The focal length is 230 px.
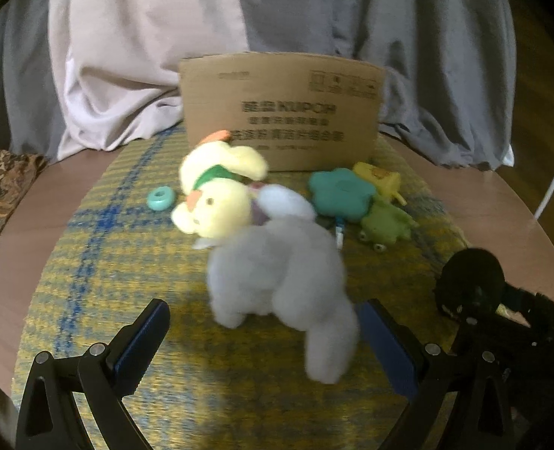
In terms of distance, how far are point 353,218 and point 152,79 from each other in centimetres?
47.2

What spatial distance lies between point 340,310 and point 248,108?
21.3 cm

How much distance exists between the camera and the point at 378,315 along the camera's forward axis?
0.089 meters

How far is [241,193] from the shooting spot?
187 millimetres

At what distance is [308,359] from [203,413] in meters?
0.077

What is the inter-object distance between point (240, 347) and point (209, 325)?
0.028 meters

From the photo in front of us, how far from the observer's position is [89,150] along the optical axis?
1.350ft

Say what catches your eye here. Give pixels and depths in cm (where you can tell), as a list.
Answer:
- cardboard box [283, 104]: 22.7 cm
- grey plush toy [283, 277]: 12.7 cm
- teal ring [160, 198]
- yellow plush duck [219, 198]: 18.1 cm
- yellow cup toy [379, 177]: 24.6 cm
- green frog toy [386, 226]: 19.6 cm

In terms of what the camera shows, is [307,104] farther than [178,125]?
No

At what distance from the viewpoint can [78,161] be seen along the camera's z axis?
371 millimetres

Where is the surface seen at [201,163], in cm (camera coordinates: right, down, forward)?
(-6.9, -5.8, 20.3)

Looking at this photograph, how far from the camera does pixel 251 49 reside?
41.5cm

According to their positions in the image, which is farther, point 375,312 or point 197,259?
point 197,259

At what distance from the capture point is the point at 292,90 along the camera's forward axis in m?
0.217

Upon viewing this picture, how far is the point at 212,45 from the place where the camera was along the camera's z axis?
0.354m

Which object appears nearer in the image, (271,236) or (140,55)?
(271,236)

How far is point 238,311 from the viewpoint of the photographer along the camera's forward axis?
0.446ft

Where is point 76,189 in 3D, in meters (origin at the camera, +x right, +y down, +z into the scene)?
(-0.345, -0.066, 0.287)
